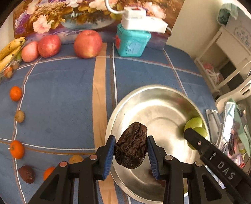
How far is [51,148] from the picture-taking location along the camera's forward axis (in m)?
0.130

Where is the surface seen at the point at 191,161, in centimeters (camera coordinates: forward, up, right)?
(16.8, -13.2, 14.9)

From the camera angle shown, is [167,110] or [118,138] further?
[167,110]

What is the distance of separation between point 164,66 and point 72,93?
0.265 meters

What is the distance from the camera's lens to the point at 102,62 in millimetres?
238

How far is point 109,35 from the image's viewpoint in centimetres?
27.9

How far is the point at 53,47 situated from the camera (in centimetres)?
20.2

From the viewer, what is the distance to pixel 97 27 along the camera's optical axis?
0.813ft

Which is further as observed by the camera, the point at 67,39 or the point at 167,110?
the point at 67,39

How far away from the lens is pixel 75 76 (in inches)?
7.97

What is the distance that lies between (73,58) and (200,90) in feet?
1.363

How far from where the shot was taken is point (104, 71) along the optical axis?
0.731 feet

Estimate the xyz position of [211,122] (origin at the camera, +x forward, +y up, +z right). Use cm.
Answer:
(23.4, -5.9, 27.0)

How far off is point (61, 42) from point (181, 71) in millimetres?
421

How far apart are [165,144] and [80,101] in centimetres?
18.6

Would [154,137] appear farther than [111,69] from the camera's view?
No

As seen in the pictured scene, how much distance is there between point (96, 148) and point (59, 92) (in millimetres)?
135

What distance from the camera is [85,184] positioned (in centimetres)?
4.5

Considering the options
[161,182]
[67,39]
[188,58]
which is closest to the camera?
[161,182]

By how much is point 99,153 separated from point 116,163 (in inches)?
2.53

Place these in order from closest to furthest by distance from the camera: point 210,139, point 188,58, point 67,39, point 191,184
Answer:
point 191,184 → point 210,139 → point 67,39 → point 188,58

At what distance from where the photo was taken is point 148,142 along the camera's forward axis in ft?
0.330

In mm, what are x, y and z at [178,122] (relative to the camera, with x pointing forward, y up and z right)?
(210, -46, 120)
